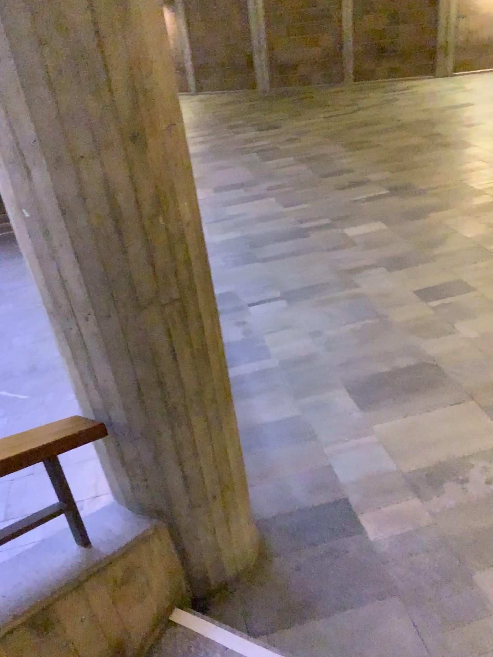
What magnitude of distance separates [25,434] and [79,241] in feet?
1.80

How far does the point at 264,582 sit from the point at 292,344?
1755 mm

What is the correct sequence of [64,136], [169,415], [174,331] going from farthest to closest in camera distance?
1. [169,415]
2. [174,331]
3. [64,136]

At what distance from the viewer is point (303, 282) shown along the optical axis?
14.6 ft

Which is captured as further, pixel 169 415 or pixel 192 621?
pixel 192 621

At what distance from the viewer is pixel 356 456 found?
2764 millimetres

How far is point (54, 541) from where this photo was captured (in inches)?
67.3

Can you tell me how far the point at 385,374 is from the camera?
3.30 m

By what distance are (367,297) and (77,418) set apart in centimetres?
291

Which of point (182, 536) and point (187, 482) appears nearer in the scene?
point (187, 482)

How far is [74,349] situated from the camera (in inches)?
63.1

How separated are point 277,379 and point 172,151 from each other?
7.09 ft

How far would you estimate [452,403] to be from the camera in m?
3.01

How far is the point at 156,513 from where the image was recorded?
193 centimetres

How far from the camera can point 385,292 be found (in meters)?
4.15

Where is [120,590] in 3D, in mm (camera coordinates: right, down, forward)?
(-399, 862, 1747)

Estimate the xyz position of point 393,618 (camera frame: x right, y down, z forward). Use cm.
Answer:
(55, 112, 205)

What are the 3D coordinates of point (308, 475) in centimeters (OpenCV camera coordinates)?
(31, 76, 270)

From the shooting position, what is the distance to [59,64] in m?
1.16

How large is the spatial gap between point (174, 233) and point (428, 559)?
1.72 metres

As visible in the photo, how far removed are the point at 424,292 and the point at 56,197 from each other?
3.29 meters

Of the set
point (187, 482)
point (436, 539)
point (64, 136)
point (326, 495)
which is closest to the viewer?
point (64, 136)

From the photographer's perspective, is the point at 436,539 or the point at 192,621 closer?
the point at 192,621
